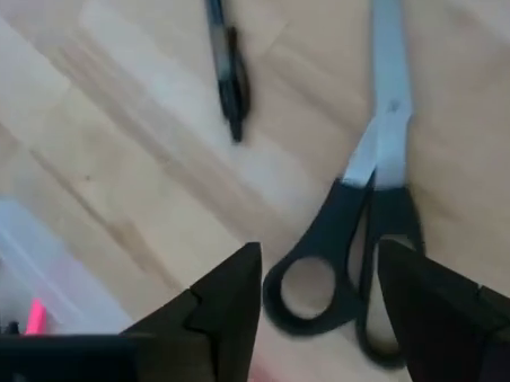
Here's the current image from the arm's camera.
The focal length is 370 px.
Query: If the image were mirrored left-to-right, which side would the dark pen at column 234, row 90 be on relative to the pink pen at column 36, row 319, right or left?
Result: Left
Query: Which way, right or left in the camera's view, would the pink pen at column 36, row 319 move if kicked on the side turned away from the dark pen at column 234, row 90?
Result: Right
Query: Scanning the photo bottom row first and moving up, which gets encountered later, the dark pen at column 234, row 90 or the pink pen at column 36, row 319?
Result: The dark pen
